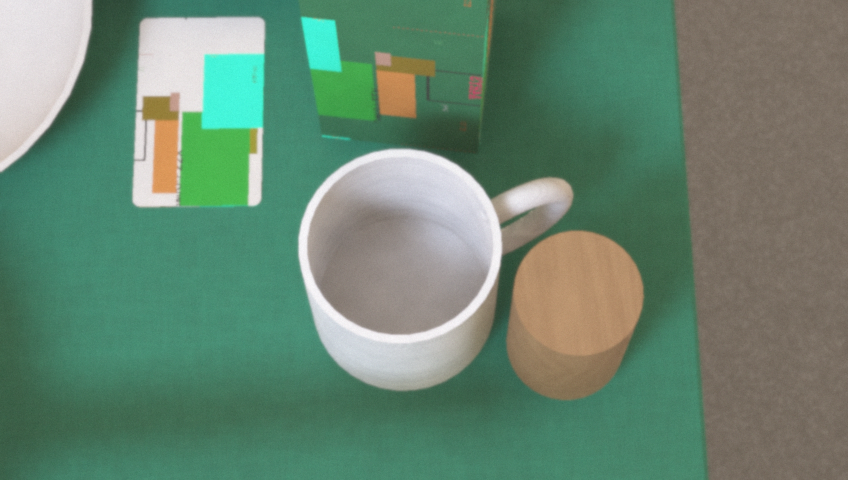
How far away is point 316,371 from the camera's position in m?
0.758

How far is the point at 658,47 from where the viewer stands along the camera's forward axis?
31.44 inches

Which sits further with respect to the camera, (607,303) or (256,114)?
(256,114)

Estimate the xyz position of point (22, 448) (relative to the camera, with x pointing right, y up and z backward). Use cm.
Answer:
(-16.3, -8.4, -74.9)

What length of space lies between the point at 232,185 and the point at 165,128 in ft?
0.128

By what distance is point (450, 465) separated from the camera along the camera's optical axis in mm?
746

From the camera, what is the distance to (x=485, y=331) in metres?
0.742

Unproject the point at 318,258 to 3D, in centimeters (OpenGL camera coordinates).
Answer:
(-4.2, -0.7, -73.9)

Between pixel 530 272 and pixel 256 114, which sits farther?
pixel 256 114

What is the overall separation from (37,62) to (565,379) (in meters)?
0.264

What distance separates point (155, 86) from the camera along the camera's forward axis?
794 mm

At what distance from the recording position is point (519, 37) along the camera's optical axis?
800mm

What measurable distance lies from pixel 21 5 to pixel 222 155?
0.111 meters

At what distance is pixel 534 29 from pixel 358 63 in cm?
12.4

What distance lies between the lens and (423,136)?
772 millimetres

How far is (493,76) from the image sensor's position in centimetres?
79.5

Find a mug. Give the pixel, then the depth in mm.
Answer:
(412, 262), 767 mm

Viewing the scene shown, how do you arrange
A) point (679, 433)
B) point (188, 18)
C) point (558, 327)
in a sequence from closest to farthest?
point (558, 327)
point (679, 433)
point (188, 18)
